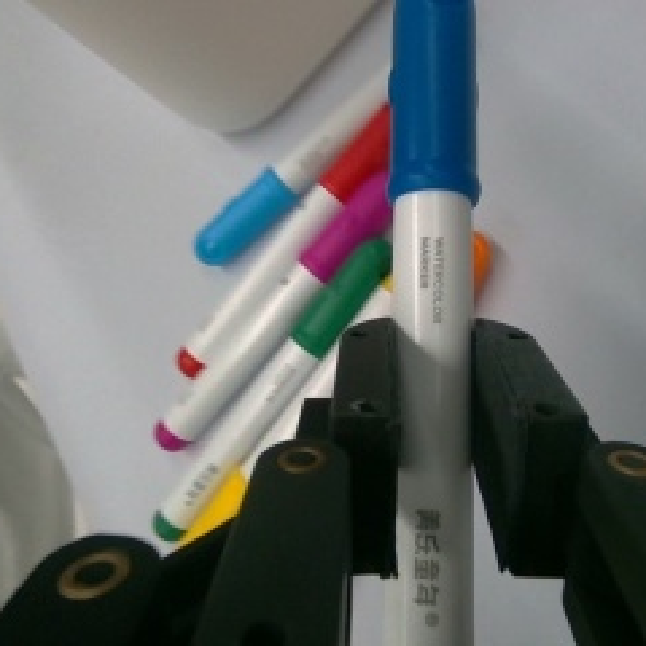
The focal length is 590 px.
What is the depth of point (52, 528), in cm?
33.6
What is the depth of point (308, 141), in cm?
22.9
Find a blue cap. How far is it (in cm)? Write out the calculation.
Pixel: (434, 44)
Opposite edges: (391, 102), (475, 102)
Size in the image = 475 − 391 = 84 px
Real size ≈ 1.4 cm
Depth = focal length × real size ÷ size in the image = 590 × 1.4 ÷ 84 = 9.8 cm
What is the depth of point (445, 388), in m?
0.091
